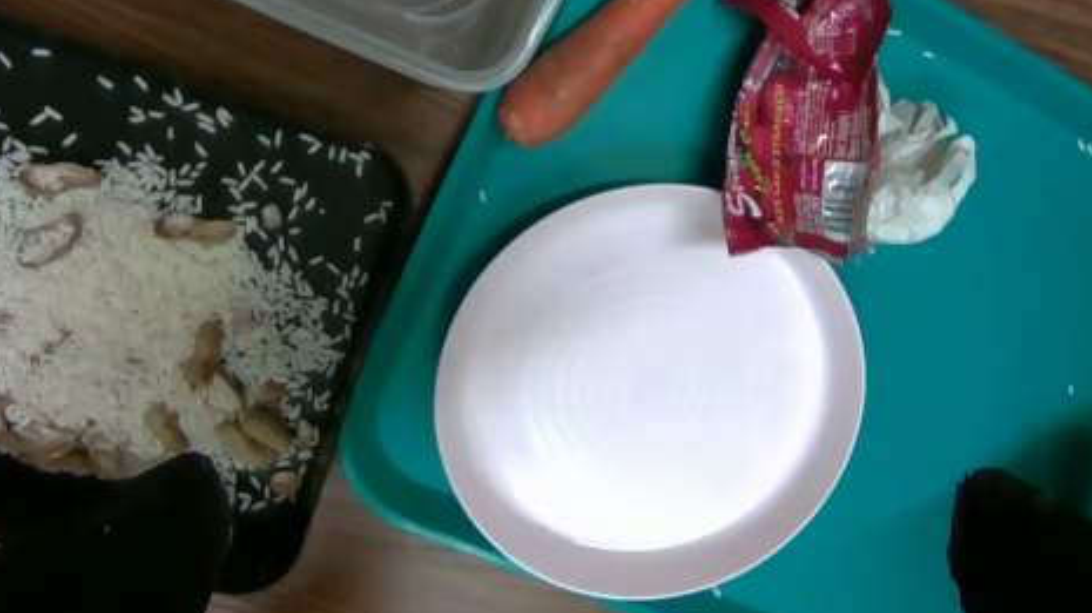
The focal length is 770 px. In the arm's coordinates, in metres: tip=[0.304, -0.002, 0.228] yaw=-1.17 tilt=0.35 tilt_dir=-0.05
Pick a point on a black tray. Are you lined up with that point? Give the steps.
Black tray: at (367, 189)
Spot straight below the gripper: (504, 227)
Offset right in the picture ≈ -0.055 m
Offset up in the picture ≈ 0.017 m
Picture right, in the arm's axes = (cos(yaw), sin(yaw)) = (cos(-1.17), sin(-1.17)) = (0.390, -0.921)
Picture up, in the arm's axes = (-sin(yaw), cos(yaw)) = (0.921, 0.390)
Move = offset right * picture right + offset up * picture up = -0.055 * (0.390, -0.921) + 0.017 * (0.921, 0.390) = (-0.006, 0.057) m
Goal = tip + move = (0.304, -0.002) + (-0.006, 0.057) = (0.298, 0.055) m
Length of the move = sqrt((-0.006)^2 + 0.057^2) = 0.057 m
Lined up (within 0.02 m)? 0.057 >= 0.02, so no
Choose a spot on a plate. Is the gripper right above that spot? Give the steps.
Plate: at (646, 388)
Spot straight below the gripper: (504, 227)
Offset right in the picture ≈ 0.062 m
Offset up in the picture ≈ -0.072 m
Picture right, in the arm's axes = (cos(yaw), sin(yaw)) = (cos(-1.17), sin(-1.17)) = (0.390, -0.921)
Picture up, in the arm's axes = (-sin(yaw), cos(yaw)) = (0.921, 0.390)
Move = offset right * picture right + offset up * picture up = 0.062 * (0.390, -0.921) + (-0.072) * (0.921, 0.390) = (-0.042, -0.085) m
Goal = tip + move = (0.304, -0.002) + (-0.042, -0.085) = (0.262, -0.087) m
Length of the move = sqrt((-0.042)^2 + (-0.085)^2) = 0.095 m
Lined up (within 0.02 m)? 0.095 >= 0.02, so no
